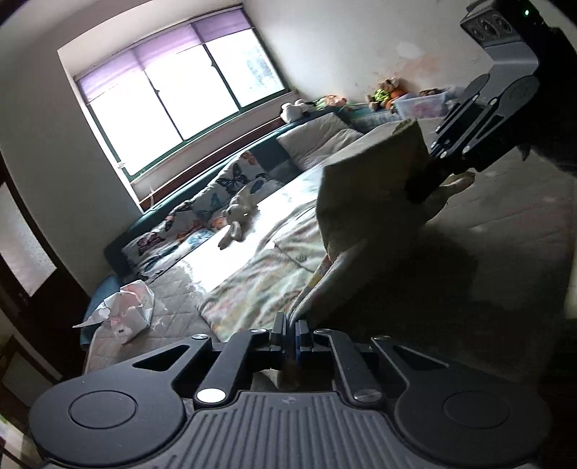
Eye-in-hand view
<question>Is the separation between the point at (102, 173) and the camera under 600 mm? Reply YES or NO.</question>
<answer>NO.</answer>
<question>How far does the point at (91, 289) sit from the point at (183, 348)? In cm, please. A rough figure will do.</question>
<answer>222</answer>
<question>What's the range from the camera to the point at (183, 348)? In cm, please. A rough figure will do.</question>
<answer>9</answer>
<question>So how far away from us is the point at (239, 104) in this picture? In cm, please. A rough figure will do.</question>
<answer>261</answer>
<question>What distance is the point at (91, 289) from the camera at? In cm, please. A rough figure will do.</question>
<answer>168</answer>
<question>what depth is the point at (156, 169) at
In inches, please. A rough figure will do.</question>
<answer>89</answer>
